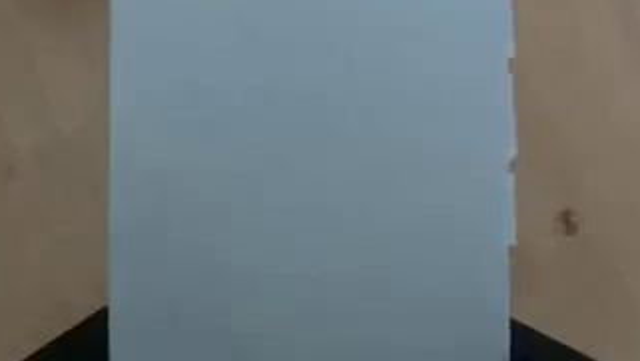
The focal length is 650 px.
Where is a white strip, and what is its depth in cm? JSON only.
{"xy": [314, 142], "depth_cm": 8.0}
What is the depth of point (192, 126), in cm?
8.0
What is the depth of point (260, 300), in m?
0.079
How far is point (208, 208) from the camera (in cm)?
8.0
